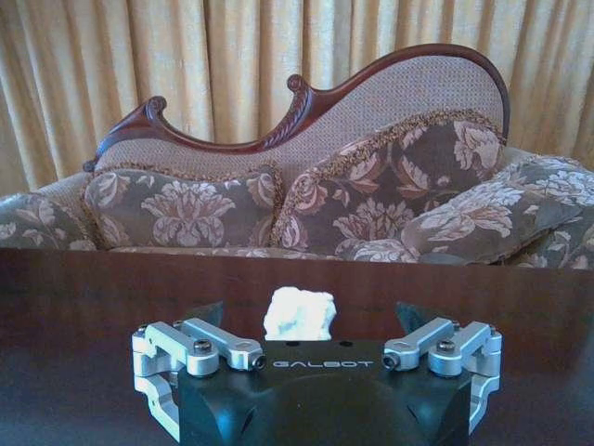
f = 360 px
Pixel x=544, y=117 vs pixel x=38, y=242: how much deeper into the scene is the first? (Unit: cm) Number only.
82
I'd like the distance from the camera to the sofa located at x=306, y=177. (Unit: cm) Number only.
123
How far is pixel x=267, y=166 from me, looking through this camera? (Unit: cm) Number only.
134
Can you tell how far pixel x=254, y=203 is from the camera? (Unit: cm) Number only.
129
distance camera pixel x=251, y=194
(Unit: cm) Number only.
129
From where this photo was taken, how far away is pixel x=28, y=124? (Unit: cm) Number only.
202
